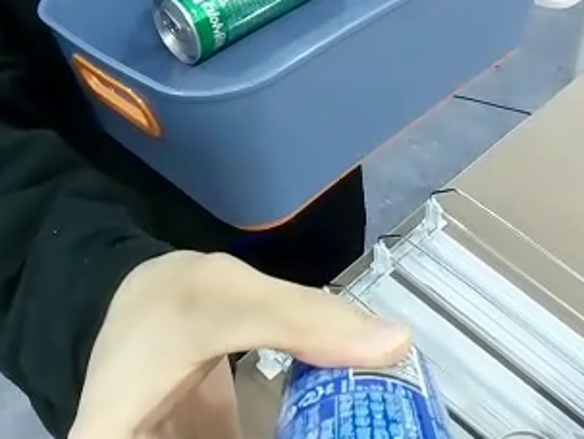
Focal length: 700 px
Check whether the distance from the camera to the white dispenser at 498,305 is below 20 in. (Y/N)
N

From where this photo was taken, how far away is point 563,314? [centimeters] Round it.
62 cm

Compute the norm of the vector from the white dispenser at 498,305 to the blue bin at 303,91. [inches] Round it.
15 in

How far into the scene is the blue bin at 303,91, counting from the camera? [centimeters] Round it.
33 cm

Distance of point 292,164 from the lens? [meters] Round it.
0.36 m

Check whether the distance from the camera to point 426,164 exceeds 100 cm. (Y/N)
Y

